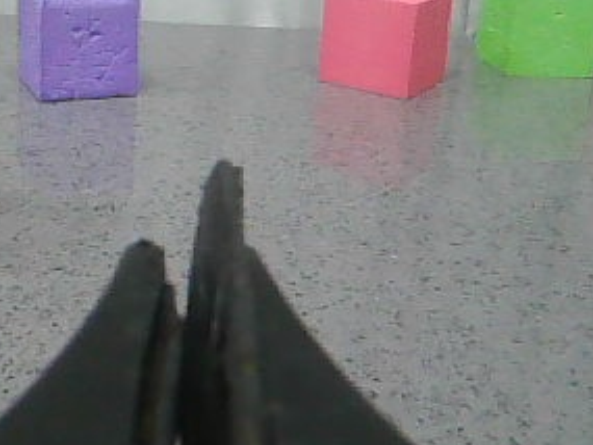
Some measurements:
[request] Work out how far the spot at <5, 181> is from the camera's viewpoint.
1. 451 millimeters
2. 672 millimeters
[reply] 1
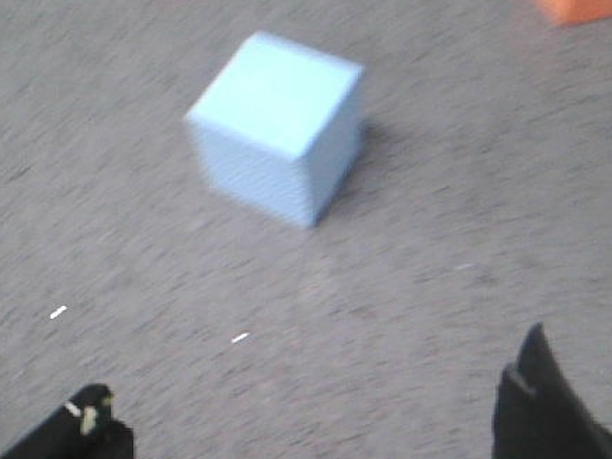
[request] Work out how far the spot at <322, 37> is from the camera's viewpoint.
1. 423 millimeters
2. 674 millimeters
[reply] 1
